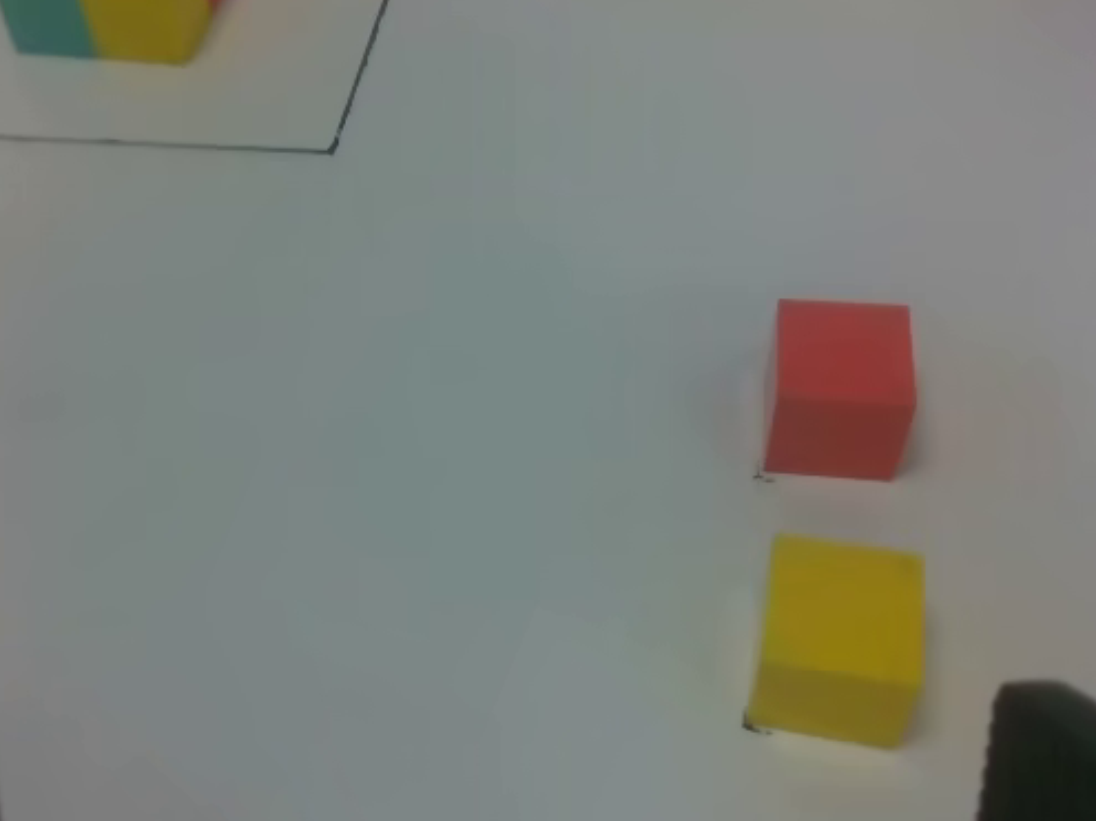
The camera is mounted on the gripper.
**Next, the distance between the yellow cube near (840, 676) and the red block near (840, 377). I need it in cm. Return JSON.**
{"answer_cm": 10.0}

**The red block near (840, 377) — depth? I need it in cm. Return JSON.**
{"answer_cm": 40.8}

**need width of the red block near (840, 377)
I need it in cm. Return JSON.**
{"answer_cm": 4.1}

